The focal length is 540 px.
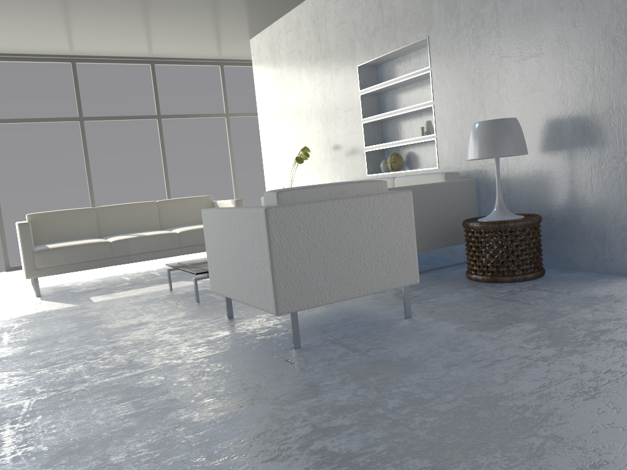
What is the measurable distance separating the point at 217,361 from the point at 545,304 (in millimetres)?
1522

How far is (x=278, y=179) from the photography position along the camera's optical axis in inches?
256

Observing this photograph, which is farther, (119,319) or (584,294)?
(119,319)

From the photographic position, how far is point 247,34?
6.45 metres

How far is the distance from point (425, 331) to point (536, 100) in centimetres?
183

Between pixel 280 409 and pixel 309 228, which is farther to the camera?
pixel 309 228

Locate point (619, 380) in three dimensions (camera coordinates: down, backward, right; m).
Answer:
(0.43, -1.60, 0.90)

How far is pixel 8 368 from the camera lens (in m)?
2.38

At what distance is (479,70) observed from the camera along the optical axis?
3673 mm

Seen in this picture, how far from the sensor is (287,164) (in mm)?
6260

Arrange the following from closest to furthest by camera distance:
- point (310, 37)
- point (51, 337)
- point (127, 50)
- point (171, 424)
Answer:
1. point (171, 424)
2. point (51, 337)
3. point (310, 37)
4. point (127, 50)

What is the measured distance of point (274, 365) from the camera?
6.73 ft

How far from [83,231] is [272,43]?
2.97 metres

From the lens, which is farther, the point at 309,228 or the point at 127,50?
the point at 127,50

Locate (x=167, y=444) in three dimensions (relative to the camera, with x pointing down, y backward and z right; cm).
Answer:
(57, -148, -40)

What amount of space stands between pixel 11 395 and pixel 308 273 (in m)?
1.20

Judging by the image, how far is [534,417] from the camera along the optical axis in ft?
4.69

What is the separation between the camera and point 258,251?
224 cm

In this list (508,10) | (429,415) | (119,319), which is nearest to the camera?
(429,415)

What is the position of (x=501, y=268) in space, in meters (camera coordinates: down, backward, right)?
(0.19, -3.09, 1.07)

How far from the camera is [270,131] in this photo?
6.52 meters

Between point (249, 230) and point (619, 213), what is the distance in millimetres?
2058

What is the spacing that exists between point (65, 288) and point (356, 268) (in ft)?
10.5
